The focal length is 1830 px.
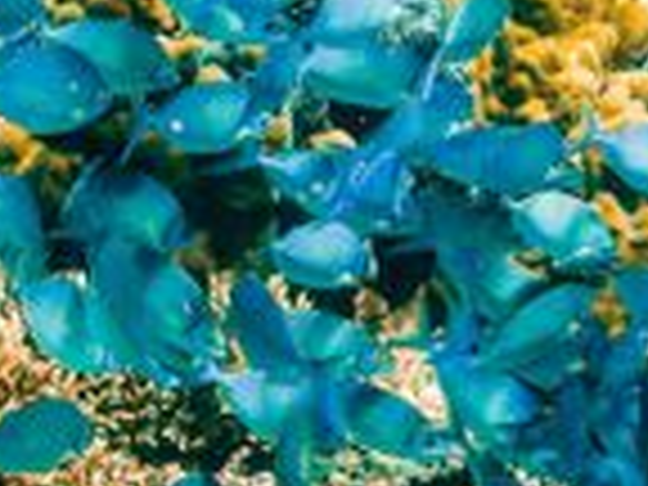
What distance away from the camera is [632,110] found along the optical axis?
5710 millimetres

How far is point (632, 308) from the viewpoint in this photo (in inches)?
127

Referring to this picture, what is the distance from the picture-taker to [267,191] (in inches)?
211

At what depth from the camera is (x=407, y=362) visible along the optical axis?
5179mm

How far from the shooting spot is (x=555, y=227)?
3.65 meters

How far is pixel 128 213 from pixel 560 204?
3.15 ft

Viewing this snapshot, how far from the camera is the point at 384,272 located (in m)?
5.43

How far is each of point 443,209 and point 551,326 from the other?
0.41 m

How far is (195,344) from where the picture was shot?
11.3ft

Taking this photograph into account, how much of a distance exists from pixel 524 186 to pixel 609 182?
203 centimetres

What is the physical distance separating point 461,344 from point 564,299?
0.20 metres

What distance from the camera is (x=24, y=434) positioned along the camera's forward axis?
3014mm

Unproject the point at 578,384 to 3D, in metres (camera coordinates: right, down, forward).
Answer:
(0.42, 0.24, 3.06)

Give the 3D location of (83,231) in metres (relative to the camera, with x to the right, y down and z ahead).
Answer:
(-0.42, -0.02, 3.15)

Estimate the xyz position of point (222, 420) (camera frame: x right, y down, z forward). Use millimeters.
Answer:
(-259, 453, 4679)

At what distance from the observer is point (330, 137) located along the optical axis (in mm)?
5252
